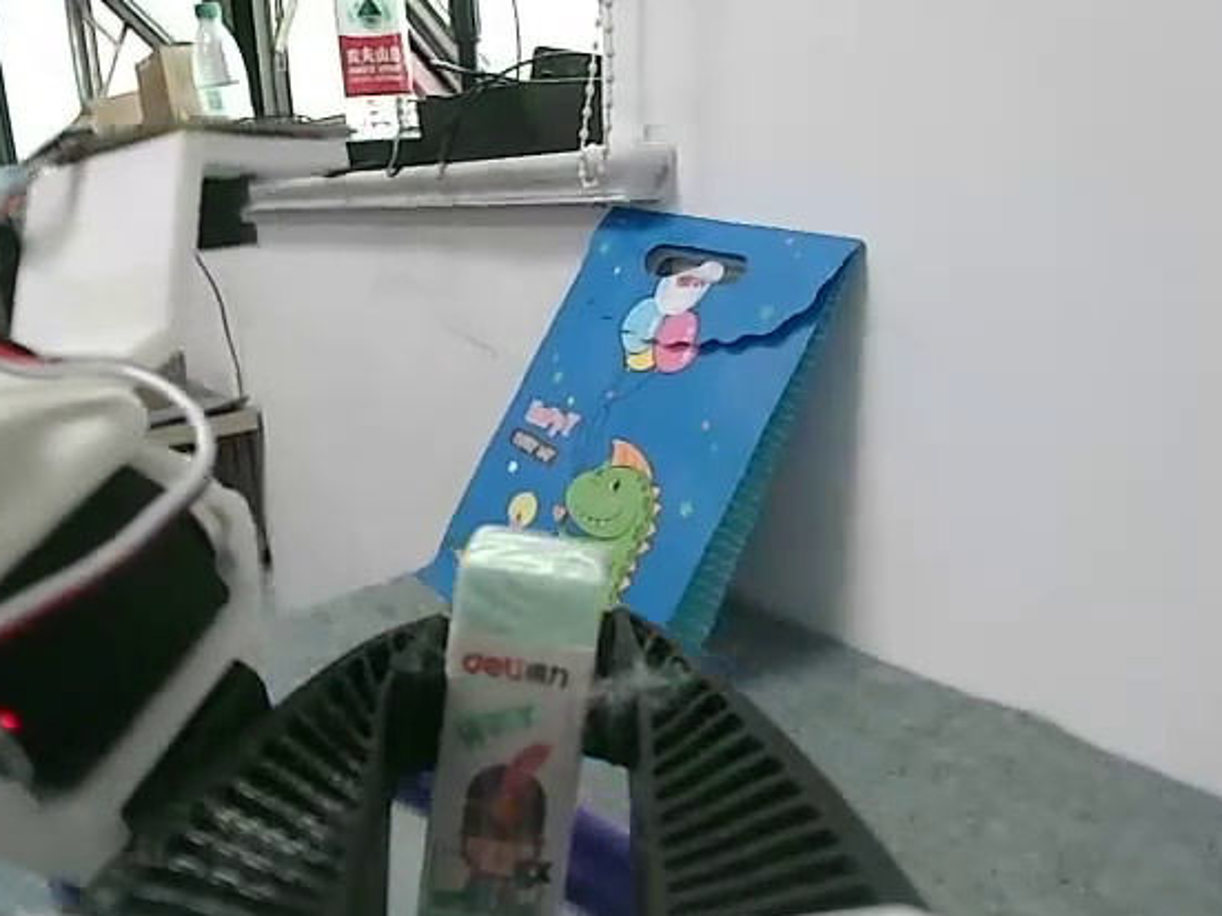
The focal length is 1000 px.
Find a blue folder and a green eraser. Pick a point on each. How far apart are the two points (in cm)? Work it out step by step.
Blue folder: pixel (670, 424), depth ≈ 52.3 cm
Green eraser: pixel (506, 779), depth ≈ 11.7 cm
Offset in the image plane ≈ 7.5 cm
Depth offset = 52.3 - 11.7 = 40.6 cm
Straight-line distance = √(offset in the image plane² + depth offset²) = √(7.5² + 40.6²) = 41.3 cm
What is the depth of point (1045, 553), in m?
0.45
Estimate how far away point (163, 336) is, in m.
0.14
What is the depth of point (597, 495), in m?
0.54
